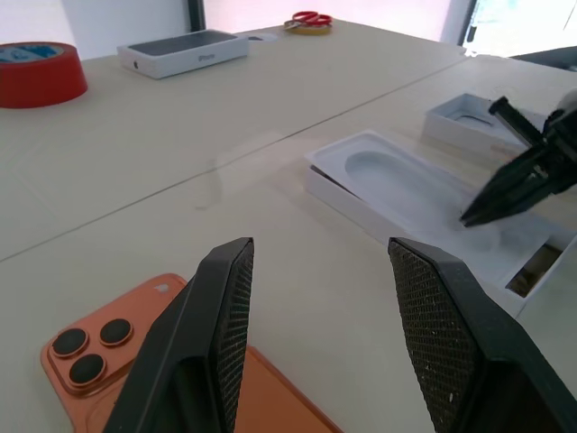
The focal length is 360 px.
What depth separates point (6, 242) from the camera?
0.807ft

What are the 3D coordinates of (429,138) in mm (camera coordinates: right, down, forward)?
(154, -88, 389)

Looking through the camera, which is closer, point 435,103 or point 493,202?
point 493,202

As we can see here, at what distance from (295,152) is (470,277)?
29.1 centimetres

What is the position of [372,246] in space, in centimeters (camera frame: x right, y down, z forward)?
(5.8, 2.0, 24.9)

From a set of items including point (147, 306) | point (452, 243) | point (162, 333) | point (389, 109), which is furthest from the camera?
point (389, 109)

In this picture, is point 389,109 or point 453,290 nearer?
point 453,290

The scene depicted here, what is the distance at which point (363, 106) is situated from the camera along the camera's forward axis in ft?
1.480

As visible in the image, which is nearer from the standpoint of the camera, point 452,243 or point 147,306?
point 147,306

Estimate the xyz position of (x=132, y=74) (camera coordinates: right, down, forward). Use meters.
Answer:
(-0.236, -0.216, 0.526)

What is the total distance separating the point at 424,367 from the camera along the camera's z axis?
78 millimetres

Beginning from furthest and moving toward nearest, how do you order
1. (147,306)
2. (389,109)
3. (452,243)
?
(389,109)
(452,243)
(147,306)

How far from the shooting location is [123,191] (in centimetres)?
29.6

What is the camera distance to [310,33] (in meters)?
0.761

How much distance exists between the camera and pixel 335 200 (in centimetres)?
28.1

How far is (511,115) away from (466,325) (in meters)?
0.270

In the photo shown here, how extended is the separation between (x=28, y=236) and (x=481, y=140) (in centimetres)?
40.6

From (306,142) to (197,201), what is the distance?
139mm

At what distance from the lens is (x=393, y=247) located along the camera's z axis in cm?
10.2

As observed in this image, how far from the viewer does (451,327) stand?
0.066 meters

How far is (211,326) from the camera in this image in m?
0.062

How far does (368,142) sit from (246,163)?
116 millimetres

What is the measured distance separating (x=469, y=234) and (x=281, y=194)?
146 mm
